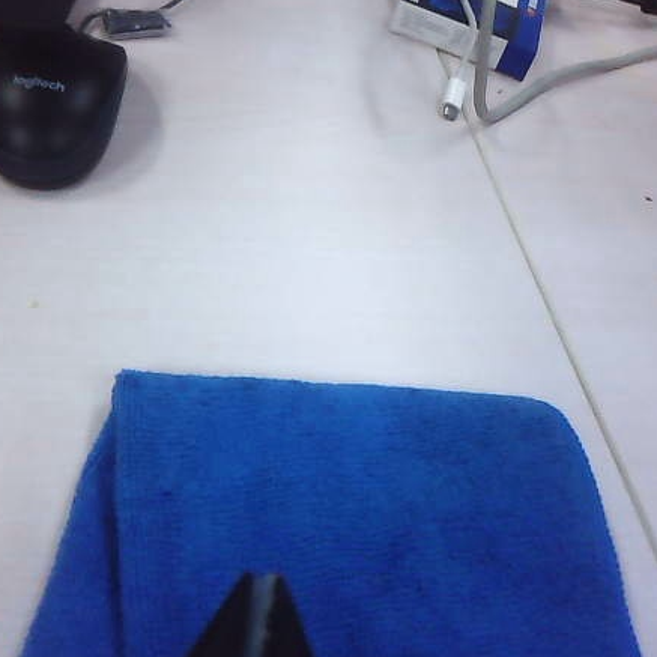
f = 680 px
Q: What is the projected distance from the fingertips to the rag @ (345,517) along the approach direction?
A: About 88 millimeters, forward only.
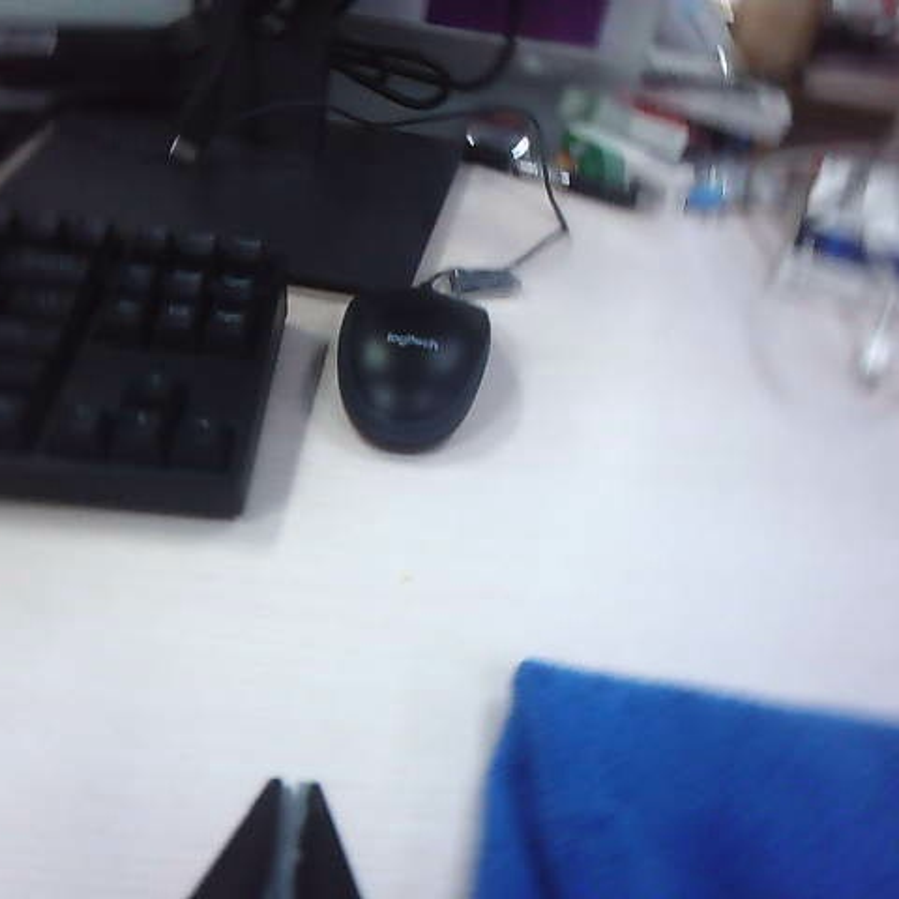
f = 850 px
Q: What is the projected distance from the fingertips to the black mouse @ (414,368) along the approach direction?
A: About 234 millimeters, forward only.
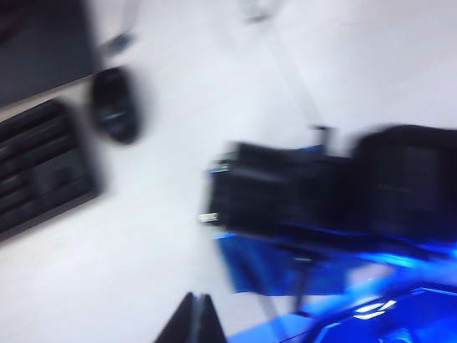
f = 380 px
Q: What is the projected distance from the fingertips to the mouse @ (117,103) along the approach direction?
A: About 374 millimeters, forward only.
